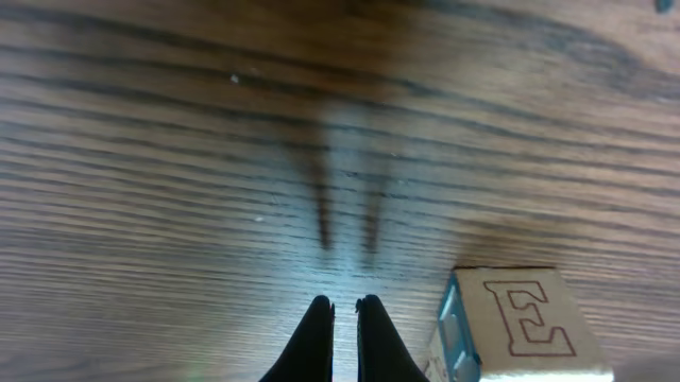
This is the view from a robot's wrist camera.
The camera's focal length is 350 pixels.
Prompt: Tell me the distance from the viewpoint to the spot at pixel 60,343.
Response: about 14.2 centimeters

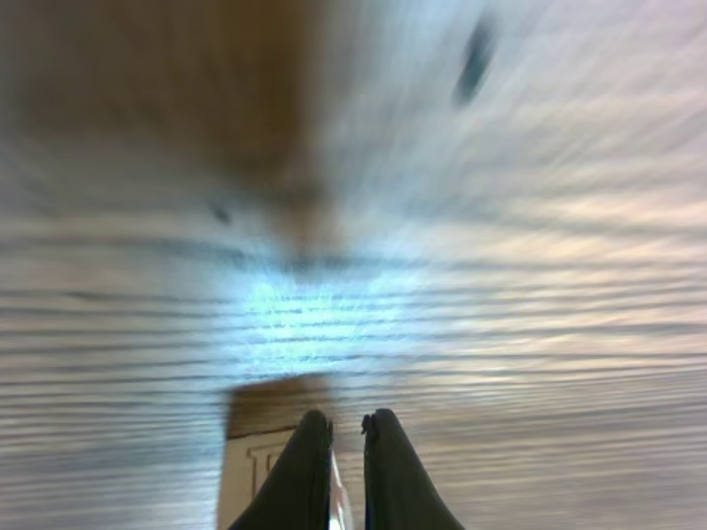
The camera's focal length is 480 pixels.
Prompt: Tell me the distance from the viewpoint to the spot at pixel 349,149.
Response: about 9.8 centimeters

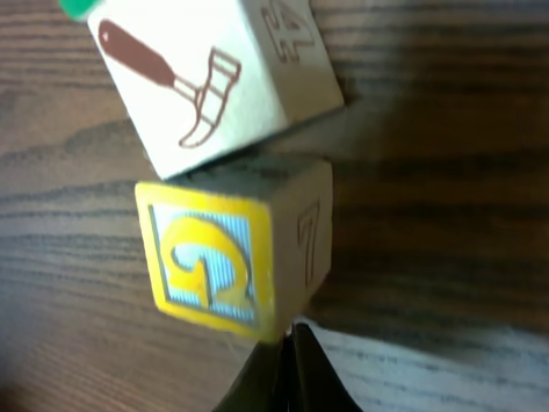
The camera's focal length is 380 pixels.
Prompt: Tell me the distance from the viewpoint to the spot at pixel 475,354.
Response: about 8.5 centimeters

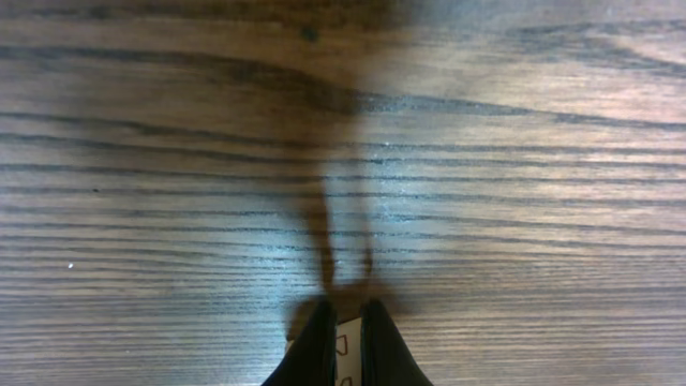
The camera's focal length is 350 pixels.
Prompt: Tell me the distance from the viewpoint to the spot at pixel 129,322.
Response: about 10.5 centimeters

